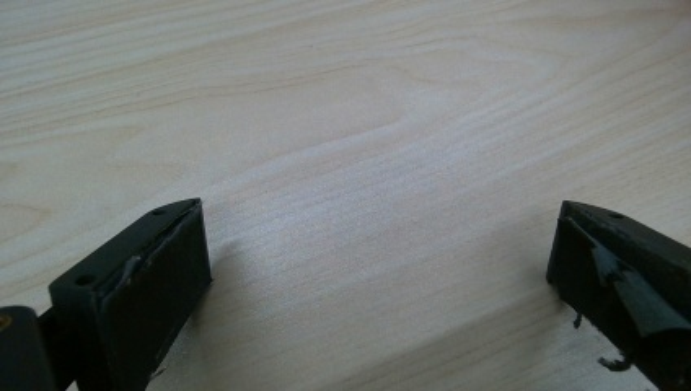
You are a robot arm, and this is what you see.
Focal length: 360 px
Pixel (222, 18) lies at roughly 14.6 cm from the camera.
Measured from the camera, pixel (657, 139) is 12.1 cm away.
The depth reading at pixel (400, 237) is 10.6 cm.
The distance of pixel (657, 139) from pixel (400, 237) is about 9.8 cm.
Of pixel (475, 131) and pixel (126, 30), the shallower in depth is pixel (475, 131).
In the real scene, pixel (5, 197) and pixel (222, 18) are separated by 9.9 cm, point to point.
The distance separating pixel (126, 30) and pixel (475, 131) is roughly 14.3 cm.
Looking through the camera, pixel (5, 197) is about 11.1 cm away.
